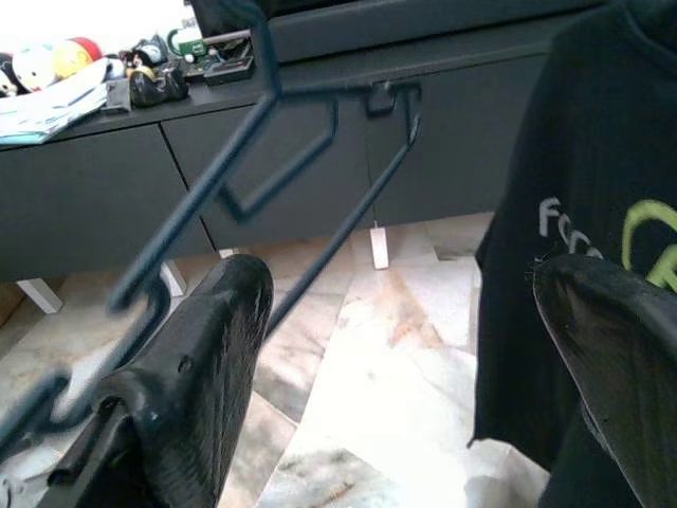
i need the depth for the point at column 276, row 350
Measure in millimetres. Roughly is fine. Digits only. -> 1039
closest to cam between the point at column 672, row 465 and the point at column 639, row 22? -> point at column 672, row 465
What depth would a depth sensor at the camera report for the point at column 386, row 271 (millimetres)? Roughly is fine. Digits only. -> 1197
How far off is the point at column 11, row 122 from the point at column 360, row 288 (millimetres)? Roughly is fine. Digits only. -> 850
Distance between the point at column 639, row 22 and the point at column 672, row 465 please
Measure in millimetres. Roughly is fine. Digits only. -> 231
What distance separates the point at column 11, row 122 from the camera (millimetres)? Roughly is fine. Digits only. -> 810
